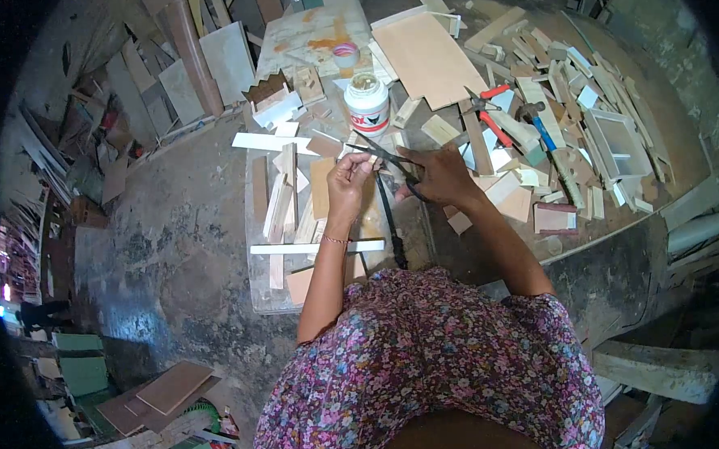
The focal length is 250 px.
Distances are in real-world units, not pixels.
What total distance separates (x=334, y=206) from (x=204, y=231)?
1790 mm

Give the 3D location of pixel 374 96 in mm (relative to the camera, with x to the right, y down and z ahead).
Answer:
(28, -266, 470)

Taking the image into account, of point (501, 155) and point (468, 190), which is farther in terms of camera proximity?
point (501, 155)

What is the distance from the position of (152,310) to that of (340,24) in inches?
112.81

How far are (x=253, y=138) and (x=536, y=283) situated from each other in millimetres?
760

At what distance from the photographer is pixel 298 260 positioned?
0.562 meters

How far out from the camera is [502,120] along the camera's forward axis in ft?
1.472

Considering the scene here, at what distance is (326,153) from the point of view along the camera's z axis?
0.613 metres

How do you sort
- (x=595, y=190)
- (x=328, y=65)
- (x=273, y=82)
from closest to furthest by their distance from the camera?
(x=595, y=190)
(x=273, y=82)
(x=328, y=65)

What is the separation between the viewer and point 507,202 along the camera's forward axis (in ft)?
1.486

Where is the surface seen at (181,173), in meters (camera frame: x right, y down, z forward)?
(-1.757, -0.480, 1.944)

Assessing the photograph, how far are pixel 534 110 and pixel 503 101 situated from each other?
84 mm

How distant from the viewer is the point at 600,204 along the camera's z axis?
41.3 centimetres

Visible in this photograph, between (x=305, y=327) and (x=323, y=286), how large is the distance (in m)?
0.073

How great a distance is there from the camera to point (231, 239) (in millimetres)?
1614

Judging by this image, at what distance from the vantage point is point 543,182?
46.2cm

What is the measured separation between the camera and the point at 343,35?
2.397 ft

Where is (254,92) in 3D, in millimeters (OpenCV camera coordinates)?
(-310, -382, 603)

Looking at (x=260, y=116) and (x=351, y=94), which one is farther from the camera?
(x=260, y=116)

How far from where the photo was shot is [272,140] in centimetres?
63.4

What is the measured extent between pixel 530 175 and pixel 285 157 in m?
0.586

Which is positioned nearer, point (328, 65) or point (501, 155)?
point (501, 155)

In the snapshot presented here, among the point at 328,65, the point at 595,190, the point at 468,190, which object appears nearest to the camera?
the point at 468,190
